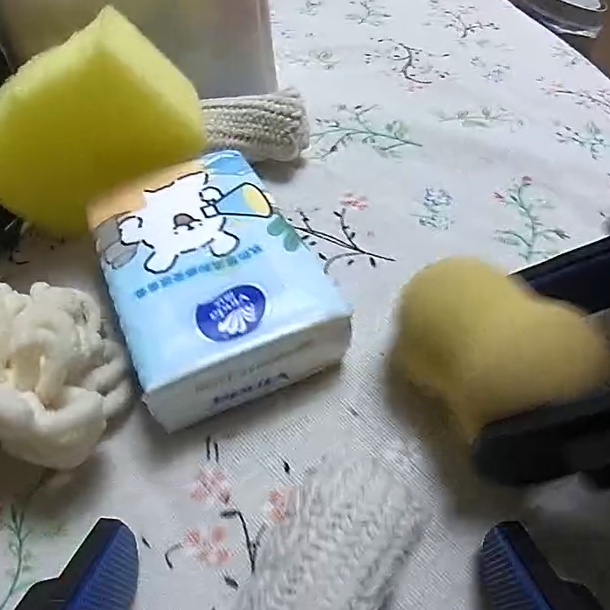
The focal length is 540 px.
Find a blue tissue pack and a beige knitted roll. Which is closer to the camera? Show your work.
Blue tissue pack: at (219, 287), depth: about 12.8 cm
Beige knitted roll: at (258, 121), depth: about 17.6 cm
Compare the depths: 12.8 < 17.6
Answer: blue tissue pack
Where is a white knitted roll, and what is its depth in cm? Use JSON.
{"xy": [324, 594], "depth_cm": 9.8}
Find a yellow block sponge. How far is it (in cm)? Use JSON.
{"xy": [74, 117], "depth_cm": 12.8}
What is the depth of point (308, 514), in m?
0.106
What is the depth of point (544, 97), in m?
0.233
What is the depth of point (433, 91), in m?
0.227
